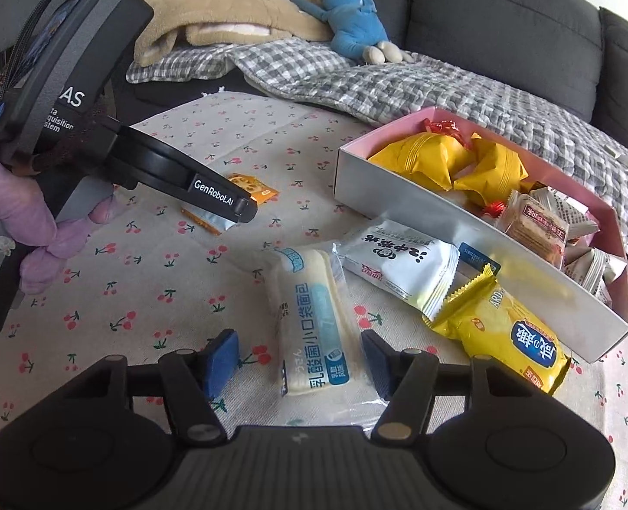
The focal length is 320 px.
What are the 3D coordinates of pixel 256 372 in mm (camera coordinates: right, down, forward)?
(-28, 58, 149)

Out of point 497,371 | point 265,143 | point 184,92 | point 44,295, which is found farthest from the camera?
point 184,92

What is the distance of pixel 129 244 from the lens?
21.8 centimetres

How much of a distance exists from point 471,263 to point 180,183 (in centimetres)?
18.3

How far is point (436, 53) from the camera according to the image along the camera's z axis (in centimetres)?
69.3

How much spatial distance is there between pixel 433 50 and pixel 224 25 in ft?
1.758

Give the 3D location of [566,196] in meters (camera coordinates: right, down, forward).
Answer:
(0.208, -0.049, 0.202)

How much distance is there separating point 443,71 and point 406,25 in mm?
288

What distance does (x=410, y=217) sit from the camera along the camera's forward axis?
221mm

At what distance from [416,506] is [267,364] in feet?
0.408

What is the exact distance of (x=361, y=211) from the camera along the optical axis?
9.92 inches

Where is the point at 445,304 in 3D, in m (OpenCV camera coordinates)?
(0.075, 0.028, 0.172)

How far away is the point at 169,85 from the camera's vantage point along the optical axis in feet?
2.064

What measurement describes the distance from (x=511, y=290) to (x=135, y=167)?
22.4 centimetres

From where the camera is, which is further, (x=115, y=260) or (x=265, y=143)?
(x=265, y=143)

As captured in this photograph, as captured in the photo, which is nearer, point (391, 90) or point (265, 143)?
point (265, 143)

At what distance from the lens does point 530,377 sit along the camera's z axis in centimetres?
13.1

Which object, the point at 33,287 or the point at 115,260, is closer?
the point at 33,287

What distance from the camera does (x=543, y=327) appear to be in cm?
15.1

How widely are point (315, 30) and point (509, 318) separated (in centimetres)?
82.9

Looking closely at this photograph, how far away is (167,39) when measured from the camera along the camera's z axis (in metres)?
0.573

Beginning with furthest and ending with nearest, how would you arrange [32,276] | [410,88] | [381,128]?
1. [410,88]
2. [381,128]
3. [32,276]

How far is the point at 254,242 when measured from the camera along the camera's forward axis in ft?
0.755
